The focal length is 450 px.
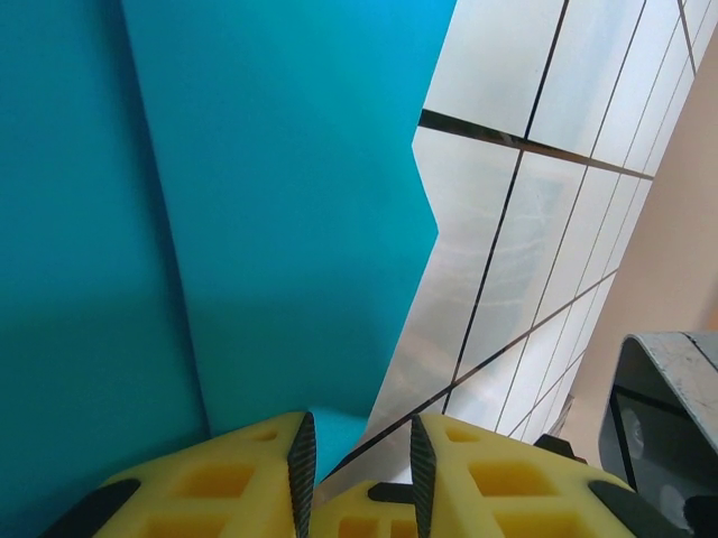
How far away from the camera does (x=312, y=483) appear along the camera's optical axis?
9.1 cm

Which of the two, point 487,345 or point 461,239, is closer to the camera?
point 461,239

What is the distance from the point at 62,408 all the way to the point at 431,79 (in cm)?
9.3

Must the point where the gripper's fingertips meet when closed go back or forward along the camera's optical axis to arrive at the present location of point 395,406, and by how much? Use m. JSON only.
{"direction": "forward", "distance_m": 0.055}

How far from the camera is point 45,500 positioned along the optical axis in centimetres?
6.4

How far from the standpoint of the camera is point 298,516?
0.076 metres

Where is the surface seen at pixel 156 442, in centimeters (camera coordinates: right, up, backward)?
(-3.4, -2.9, -7.5)

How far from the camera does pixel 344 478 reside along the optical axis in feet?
0.453

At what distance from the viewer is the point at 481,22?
4.24 inches

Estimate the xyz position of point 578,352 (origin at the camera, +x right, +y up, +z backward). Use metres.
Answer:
(0.237, -0.087, -0.472)

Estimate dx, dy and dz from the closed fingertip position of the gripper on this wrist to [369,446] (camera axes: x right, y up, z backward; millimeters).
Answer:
(3, -23, -51)

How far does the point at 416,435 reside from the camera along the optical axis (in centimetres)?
8.5

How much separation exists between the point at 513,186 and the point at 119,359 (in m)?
0.140

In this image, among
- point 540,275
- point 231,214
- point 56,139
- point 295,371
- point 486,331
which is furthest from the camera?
point 540,275

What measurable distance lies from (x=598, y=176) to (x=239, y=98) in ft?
0.837

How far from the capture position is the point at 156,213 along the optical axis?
62 millimetres

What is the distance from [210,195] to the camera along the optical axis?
0.067 m

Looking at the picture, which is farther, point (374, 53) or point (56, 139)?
point (374, 53)

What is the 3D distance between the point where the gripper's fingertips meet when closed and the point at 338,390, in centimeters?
1.4

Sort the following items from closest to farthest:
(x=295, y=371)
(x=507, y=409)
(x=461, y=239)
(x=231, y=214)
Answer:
(x=231, y=214) < (x=295, y=371) < (x=461, y=239) < (x=507, y=409)

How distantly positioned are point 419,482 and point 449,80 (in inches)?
3.54

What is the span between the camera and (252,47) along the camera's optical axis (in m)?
0.064

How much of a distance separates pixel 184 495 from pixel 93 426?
0.70 inches

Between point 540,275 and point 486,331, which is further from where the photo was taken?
point 540,275

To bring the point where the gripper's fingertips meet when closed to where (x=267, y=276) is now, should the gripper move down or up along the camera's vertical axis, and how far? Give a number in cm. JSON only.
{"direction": "up", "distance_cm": 3.3}

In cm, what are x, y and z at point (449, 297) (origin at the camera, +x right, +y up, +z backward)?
(3.1, -0.9, -15.1)

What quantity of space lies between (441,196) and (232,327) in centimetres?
7.1
